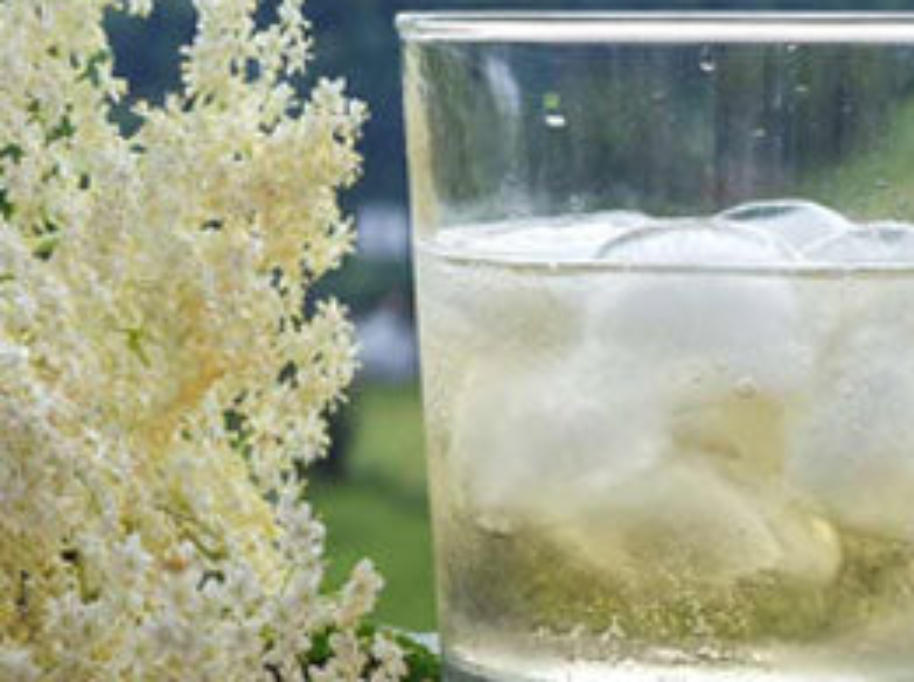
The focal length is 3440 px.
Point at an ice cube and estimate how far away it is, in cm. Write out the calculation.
Location: (695, 529)
Opposite edges: (555, 519), (838, 547)
Size in pixels = sqrt((838 - 555)^2 + (547 - 519)^2) = 284 px
Actual size: about 4.0 cm
Distance from the camera = focal length * actual size / size in pixels = 3440 * 4.0 / 284 = 48.5 cm
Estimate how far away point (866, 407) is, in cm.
48.3
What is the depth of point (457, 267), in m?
0.498
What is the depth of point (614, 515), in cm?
48.4
